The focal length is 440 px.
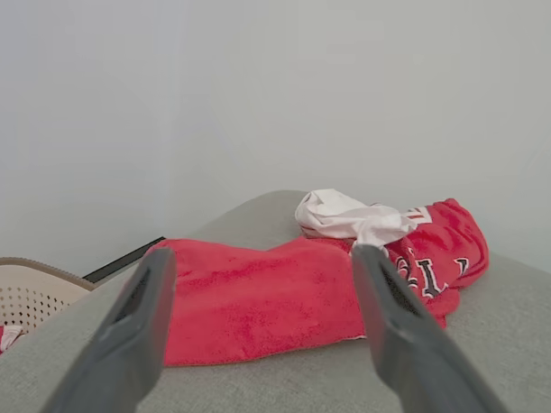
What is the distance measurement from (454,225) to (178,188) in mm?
621

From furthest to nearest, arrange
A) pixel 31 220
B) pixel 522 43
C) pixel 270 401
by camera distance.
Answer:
pixel 31 220
pixel 522 43
pixel 270 401

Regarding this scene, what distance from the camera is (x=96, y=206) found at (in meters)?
0.809

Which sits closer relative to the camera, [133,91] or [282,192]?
[282,192]

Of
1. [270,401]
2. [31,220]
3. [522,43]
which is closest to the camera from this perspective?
[270,401]

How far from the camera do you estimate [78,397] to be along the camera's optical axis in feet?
0.208

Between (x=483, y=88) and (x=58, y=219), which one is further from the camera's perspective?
(x=58, y=219)

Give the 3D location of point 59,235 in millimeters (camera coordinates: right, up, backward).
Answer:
(-371, -50, -754)

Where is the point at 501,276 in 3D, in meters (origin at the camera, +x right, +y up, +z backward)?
(0.229, -0.071, -0.454)

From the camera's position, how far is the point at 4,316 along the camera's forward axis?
0.693m

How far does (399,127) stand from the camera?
26.50 inches

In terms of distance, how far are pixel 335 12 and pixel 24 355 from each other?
58.8cm

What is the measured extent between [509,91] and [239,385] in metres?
0.522

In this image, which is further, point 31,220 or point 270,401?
point 31,220

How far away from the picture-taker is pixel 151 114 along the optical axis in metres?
0.835

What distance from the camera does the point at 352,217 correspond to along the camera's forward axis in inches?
15.91

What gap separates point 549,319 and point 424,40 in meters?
0.398

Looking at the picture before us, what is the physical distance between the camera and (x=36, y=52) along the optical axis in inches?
23.23

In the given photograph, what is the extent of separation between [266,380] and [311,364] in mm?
34

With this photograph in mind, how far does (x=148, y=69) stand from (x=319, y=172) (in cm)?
35.8

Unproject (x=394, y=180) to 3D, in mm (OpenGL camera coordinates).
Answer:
(188, 41, -707)

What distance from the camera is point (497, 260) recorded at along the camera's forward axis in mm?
482

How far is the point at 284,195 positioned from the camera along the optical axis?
587mm
